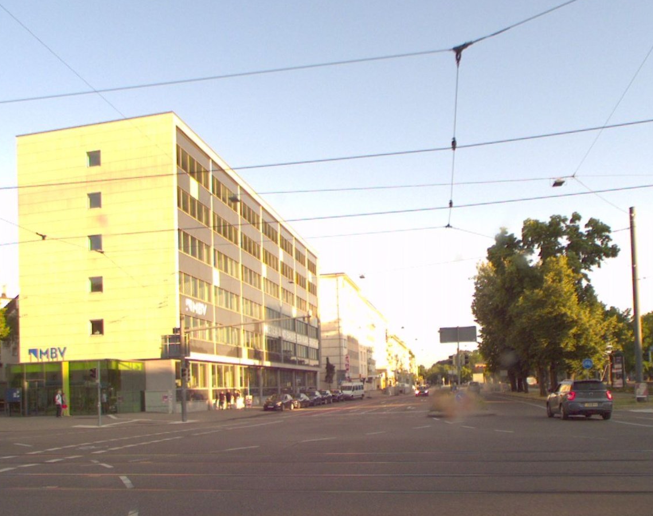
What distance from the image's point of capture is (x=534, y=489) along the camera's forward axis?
23.3ft

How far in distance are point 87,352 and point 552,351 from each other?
36546 mm

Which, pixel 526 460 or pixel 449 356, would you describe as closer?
pixel 526 460

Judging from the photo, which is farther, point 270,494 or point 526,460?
point 526,460

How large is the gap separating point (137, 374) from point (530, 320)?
3062cm

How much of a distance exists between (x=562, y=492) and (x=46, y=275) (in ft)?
151

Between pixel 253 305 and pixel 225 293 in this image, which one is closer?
pixel 225 293

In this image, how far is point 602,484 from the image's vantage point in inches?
289

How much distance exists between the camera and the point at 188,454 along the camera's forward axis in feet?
41.4

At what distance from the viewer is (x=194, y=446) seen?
1406cm

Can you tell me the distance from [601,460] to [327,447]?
6133 mm

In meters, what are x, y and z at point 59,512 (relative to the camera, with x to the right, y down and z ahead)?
(-3.33, 3.10, 6.43)

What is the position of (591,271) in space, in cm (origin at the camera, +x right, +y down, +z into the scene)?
(2365, 136, 5056)

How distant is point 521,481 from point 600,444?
5.28 metres

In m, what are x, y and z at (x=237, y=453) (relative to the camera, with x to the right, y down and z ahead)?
(-2.07, 4.45, 12.29)

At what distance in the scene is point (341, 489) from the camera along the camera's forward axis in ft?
24.7

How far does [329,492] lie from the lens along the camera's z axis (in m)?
7.27

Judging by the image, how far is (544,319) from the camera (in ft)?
140

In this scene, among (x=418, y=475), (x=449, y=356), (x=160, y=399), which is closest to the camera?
(x=418, y=475)

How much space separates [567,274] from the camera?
141 feet

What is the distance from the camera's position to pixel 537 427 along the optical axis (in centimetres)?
1743

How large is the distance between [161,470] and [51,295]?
3923cm

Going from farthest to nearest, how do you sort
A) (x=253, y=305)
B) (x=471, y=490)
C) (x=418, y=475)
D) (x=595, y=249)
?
(x=253, y=305) > (x=595, y=249) > (x=418, y=475) > (x=471, y=490)
